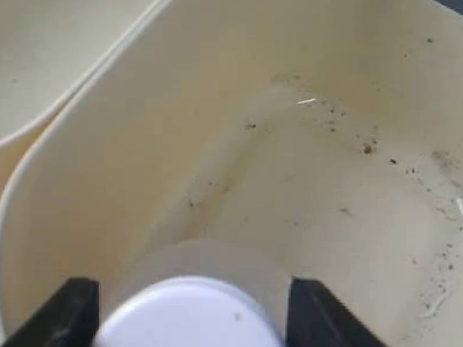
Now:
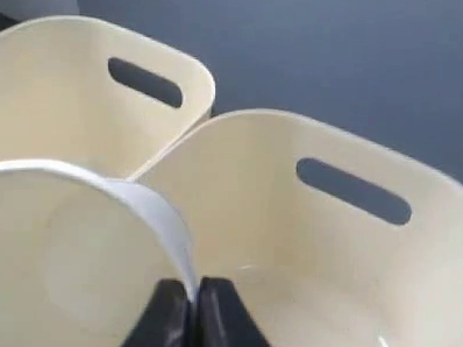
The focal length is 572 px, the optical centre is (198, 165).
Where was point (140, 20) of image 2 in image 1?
out of view
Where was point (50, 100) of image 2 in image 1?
out of view
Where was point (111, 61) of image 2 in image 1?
out of view
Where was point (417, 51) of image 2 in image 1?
out of view
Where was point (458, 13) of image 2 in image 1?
out of view
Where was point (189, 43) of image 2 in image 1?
out of view
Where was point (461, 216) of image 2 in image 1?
out of view
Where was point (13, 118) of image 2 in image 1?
out of view
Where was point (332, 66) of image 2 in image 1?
out of view
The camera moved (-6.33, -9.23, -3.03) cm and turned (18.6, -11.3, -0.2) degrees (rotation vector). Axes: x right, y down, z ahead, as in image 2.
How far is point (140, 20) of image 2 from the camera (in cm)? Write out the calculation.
Match in image 1: out of view, so can't triangulate
Depth ≈ 85.9 cm
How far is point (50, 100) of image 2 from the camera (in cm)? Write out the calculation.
Match in image 1: out of view, so can't triangulate
Depth ≈ 48.2 cm
